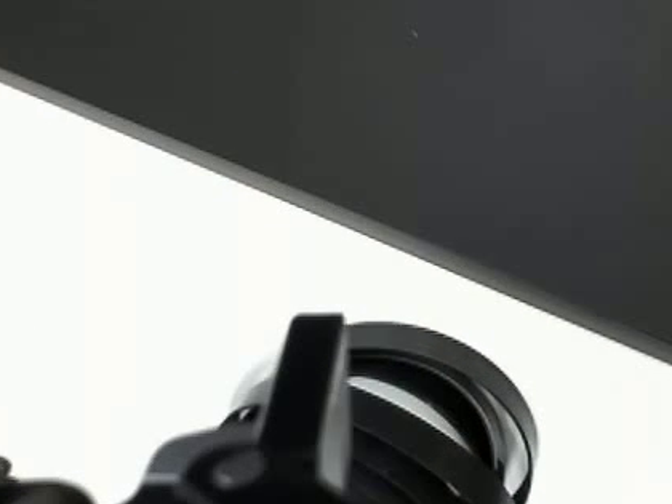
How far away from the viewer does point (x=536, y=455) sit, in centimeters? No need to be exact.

83 centimeters, roughly.

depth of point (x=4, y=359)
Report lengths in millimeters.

908 millimeters or so.

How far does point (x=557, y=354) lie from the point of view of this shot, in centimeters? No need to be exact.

It's about 77 centimeters away.

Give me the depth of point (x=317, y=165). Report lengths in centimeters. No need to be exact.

Maybe 71 centimeters.

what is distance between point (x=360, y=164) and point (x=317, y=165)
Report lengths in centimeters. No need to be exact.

About 3 centimeters, straight-line.

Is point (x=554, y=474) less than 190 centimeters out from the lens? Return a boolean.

True

